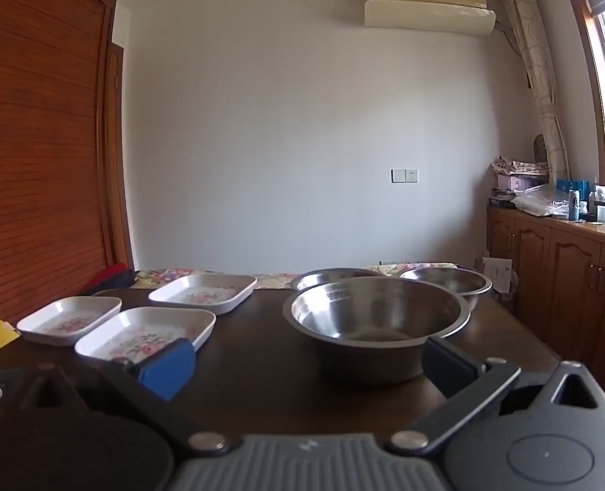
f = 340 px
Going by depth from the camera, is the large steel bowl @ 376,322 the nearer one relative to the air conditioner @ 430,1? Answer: Yes
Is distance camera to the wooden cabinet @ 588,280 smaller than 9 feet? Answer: Yes
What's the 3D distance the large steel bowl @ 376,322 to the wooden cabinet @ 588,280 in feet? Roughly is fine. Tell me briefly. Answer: Looks like 4 feet.
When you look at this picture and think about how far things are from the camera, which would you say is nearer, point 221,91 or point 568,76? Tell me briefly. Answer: Going with point 568,76.
